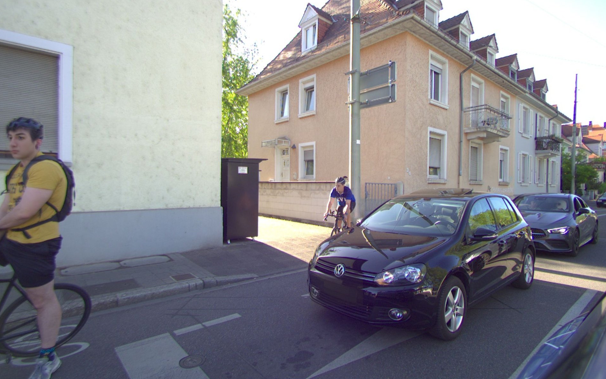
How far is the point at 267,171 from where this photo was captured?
1929 centimetres

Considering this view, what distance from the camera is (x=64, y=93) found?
5.29 metres

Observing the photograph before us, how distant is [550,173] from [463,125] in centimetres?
1658

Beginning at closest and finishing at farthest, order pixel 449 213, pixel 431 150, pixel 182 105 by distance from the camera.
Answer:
pixel 449 213, pixel 182 105, pixel 431 150

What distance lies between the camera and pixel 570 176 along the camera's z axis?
3123 cm

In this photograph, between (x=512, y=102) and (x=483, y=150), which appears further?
(x=512, y=102)

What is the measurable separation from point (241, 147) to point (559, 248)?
2548cm

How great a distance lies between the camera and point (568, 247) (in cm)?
713

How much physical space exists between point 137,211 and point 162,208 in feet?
1.56

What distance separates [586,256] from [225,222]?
320 inches

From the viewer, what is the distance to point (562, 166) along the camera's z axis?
2811 cm

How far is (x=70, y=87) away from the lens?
535 cm

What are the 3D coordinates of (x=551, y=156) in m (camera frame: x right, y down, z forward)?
(20.07, -2.58, 25.78)

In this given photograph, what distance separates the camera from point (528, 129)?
22.5 meters

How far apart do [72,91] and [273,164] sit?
1357cm

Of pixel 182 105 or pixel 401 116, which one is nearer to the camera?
pixel 182 105

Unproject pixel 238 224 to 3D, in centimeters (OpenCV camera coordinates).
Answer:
(-153, 79, 754)

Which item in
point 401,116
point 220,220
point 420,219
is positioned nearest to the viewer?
point 420,219

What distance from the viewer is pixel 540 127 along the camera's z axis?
77.2 ft

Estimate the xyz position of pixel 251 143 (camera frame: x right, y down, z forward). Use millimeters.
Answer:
(-3412, -2864, 20673)

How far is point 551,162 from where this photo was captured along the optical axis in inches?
1015

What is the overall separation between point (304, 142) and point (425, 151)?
619 centimetres

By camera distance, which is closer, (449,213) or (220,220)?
(449,213)
